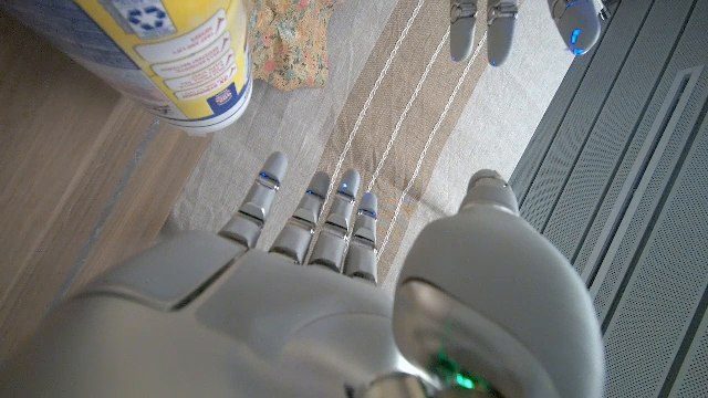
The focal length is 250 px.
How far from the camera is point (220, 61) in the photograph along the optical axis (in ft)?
0.495

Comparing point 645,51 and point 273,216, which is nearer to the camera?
point 273,216

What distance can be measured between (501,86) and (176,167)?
0.916 meters

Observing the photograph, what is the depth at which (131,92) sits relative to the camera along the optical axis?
0.155 meters

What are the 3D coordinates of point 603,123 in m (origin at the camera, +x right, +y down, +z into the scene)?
(1.374, -0.437, 1.380)

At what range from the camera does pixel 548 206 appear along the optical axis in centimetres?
142.9

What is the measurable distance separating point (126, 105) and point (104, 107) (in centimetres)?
2.9

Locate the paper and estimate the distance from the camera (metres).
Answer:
(289,45), 0.450 metres

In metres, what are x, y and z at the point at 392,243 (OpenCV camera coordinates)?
(0.104, 0.103, 0.755)

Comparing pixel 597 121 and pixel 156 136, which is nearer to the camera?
pixel 156 136

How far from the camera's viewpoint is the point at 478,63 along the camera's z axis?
2.482ft

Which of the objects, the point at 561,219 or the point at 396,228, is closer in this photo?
the point at 396,228

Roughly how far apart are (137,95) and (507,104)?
3.071 ft

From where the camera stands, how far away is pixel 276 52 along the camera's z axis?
17.66 inches

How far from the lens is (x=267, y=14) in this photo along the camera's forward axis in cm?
36.7

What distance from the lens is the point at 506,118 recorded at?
0.813 m

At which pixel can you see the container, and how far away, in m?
[167,55], 0.121 m

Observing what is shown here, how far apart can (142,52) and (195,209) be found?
55.8 centimetres

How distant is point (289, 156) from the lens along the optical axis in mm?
639
